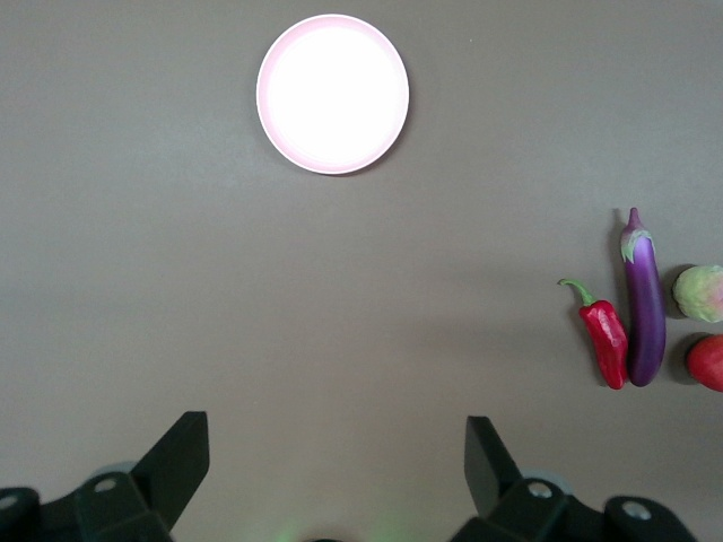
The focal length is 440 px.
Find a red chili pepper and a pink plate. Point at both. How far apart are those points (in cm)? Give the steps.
Red chili pepper: pixel (606, 330), depth ≈ 59.2 cm
Pink plate: pixel (332, 87), depth ≈ 58.0 cm
Gap in the image plane ≈ 49.3 cm
Depth gap = 59.2 − 58.0 = 1.2 cm
Distance = √(gap in the image plane² + depth gap²) = √(49.3² + 1.2²) = 49.3 cm
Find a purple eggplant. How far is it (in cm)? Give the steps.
Position in the image: (646, 349)
Edge pixels: (639, 219), (649, 383)
Size in pixels = √((649 − 639)² + (383 − 219)²) = 164 px
Physical size ≈ 23.1 cm
Distance from the camera = focal length × physical size / size in pixels = 440 × 23.1 / 164 = 62.0 cm
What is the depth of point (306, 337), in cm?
64.5
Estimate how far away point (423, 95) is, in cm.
58.7
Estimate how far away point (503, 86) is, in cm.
58.2
